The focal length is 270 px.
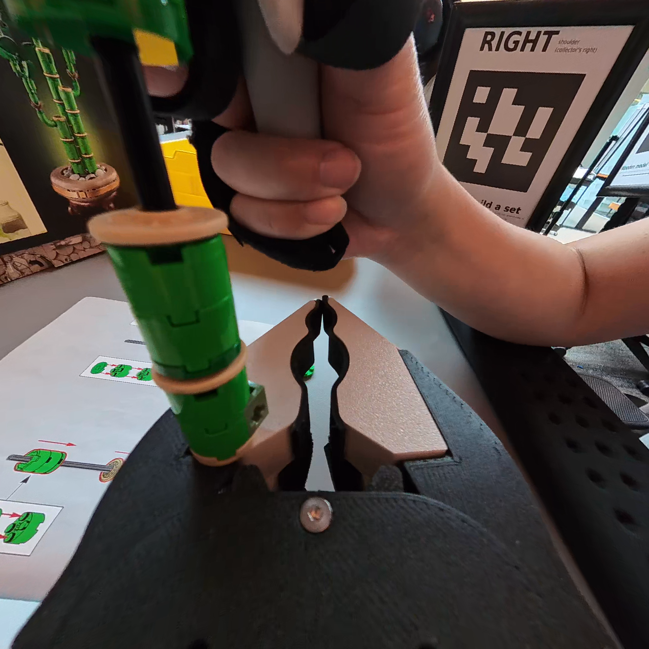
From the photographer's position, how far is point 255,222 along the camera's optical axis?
0.322ft

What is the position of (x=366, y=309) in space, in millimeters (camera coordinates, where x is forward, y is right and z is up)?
(313, 49, 17)

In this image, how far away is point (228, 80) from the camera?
69 mm

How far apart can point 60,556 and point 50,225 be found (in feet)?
0.949

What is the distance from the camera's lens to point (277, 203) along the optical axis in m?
0.093

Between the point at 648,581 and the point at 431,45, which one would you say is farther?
the point at 431,45

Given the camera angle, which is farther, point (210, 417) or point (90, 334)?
point (90, 334)

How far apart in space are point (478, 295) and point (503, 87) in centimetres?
43.0

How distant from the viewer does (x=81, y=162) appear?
274 millimetres

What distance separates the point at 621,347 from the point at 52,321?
2555mm

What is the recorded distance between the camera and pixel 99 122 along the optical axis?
0.277 m

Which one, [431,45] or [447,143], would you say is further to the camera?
[447,143]

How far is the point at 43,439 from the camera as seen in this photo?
0.154 metres

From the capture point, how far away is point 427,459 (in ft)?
0.208

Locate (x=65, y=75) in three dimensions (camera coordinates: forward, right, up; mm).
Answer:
(243, -231, 222)

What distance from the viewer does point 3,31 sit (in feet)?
0.669

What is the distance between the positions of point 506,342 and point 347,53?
0.934ft

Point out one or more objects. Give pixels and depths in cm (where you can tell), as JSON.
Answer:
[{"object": "tan disc", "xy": [158, 224], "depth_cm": 3.8}, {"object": "yellow bin", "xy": [182, 172], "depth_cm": 35.2}, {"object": "table", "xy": [273, 291], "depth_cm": 31.3}, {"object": "small grey block", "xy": [258, 407], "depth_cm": 6.7}, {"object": "green stalk", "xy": [182, 337], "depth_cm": 4.6}, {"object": "tan ring", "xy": [200, 381]}]
